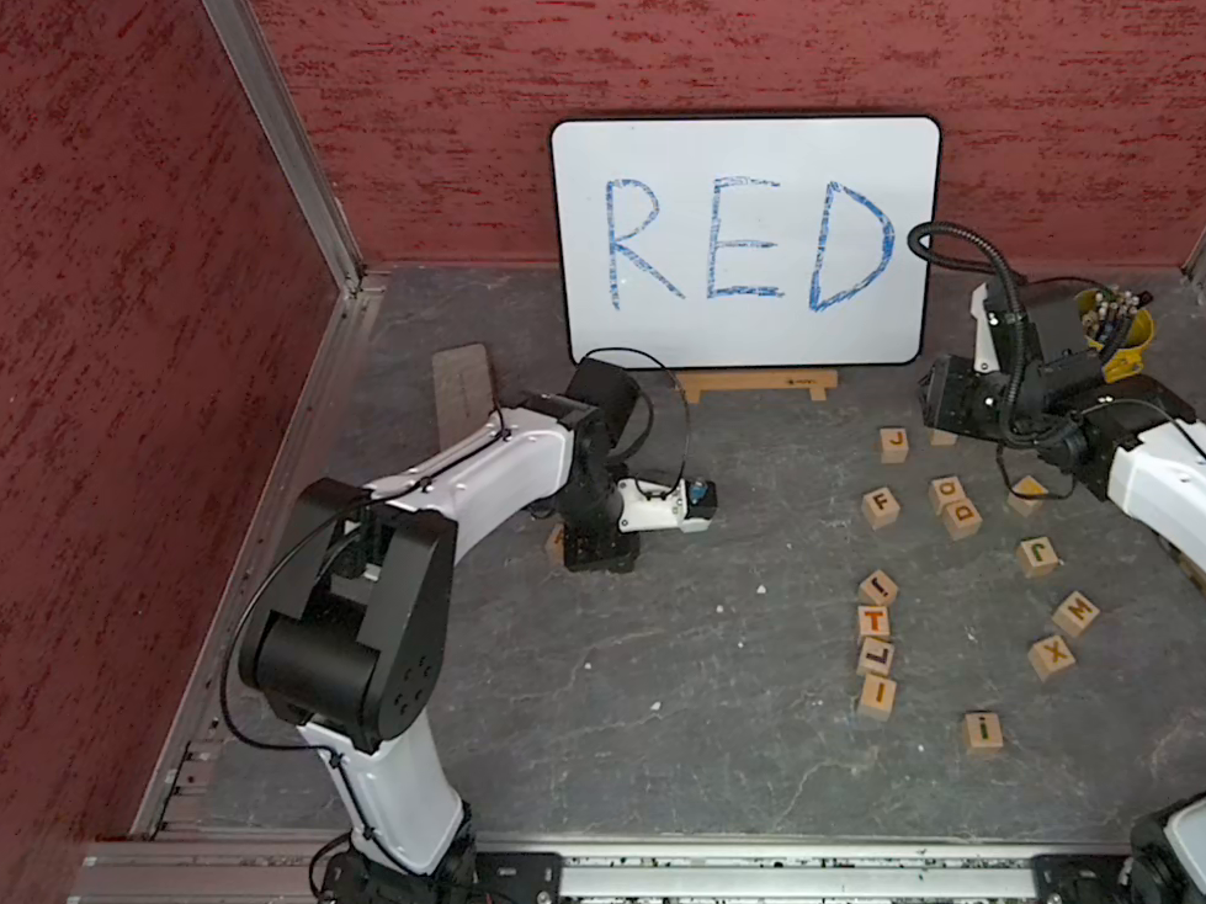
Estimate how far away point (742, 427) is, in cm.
106.9
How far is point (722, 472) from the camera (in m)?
1.029
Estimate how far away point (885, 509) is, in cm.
96.6
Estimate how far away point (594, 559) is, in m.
0.824
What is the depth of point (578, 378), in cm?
80.1
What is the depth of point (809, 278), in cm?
101.4
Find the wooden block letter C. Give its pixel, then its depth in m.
(1036, 557), 0.932 m
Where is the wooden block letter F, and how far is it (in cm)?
(882, 509), 96.7 cm
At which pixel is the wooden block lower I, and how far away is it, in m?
(880, 691), 0.843 m
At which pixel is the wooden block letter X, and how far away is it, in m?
(1047, 658), 0.867 m
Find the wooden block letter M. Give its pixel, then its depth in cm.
(1077, 611), 89.9 cm
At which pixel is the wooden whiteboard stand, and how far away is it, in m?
(695, 383), 1.046 m
